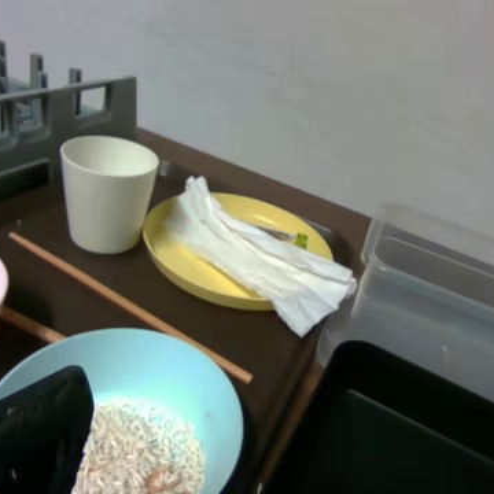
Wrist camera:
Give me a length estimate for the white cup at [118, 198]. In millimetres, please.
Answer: Probably 100 millimetres.
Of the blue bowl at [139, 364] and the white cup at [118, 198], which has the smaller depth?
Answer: Going with the blue bowl.
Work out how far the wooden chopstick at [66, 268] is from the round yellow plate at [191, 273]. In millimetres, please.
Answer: Around 100 millimetres, point to point.
